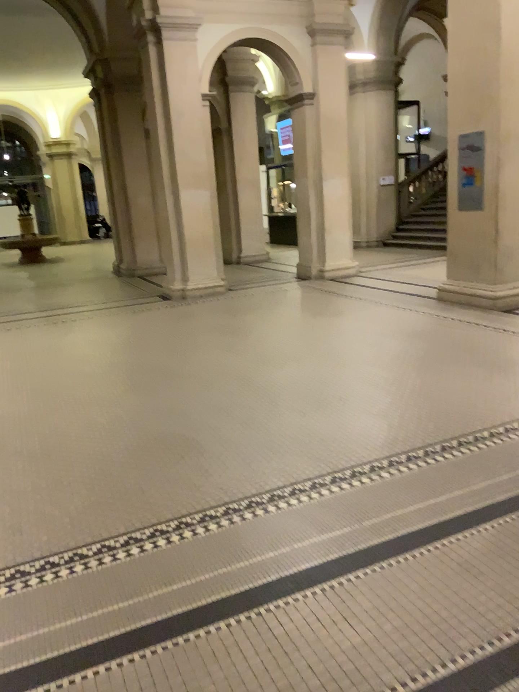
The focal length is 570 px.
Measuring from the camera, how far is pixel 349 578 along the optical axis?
7.60ft

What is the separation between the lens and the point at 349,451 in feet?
11.3

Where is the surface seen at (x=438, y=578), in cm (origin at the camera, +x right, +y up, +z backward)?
(71, -95, -228)

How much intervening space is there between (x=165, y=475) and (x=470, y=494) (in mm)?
1659

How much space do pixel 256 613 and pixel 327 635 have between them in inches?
11.1

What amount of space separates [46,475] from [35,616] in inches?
50.8

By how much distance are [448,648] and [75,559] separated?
5.22 feet

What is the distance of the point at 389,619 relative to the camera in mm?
2084

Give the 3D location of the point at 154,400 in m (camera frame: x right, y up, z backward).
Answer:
(-0.83, -0.49, -4.57)

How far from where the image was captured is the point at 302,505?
289 cm

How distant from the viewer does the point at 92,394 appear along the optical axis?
4801 mm

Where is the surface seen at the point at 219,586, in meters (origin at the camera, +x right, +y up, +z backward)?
(-0.16, -1.01, -2.33)

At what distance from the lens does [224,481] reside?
321cm

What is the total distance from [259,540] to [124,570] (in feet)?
1.98

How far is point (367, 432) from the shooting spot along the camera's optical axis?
3.69 meters

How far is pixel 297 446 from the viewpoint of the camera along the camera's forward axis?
11.8ft

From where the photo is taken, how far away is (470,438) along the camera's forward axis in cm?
349

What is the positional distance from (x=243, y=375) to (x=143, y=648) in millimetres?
3076
